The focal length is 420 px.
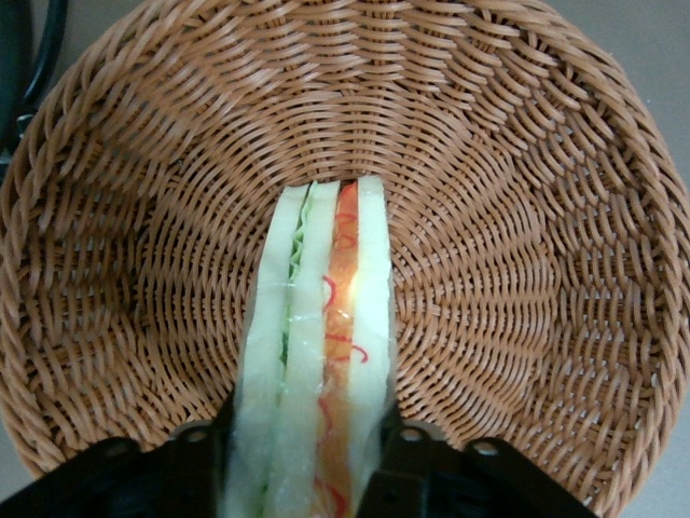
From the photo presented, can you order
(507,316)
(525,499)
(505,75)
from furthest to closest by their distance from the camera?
1. (507,316)
2. (505,75)
3. (525,499)

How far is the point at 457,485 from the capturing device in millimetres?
103

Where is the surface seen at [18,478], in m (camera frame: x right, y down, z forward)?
(-0.177, 0.115, 0.224)

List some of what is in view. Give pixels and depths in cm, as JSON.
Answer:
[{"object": "triangular white-bread sandwich", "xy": [318, 355], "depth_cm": 13.4}]

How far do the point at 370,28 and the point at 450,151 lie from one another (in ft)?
0.220

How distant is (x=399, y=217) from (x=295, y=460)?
12.5 cm

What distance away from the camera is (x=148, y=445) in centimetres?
20.0

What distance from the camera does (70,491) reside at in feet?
0.303

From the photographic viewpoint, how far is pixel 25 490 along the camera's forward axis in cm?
9.4

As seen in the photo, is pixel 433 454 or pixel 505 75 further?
pixel 505 75

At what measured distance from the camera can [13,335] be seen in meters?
0.162

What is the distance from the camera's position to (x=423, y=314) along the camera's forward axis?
212 millimetres

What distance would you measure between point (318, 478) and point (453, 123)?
16.8 centimetres

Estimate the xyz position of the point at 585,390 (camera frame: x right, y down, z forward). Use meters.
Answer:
(0.116, 0.061, 0.203)

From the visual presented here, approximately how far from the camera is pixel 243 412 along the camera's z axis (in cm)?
12.8

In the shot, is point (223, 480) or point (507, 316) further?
point (507, 316)

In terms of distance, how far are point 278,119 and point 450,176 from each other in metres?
0.088

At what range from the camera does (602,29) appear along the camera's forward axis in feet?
0.738
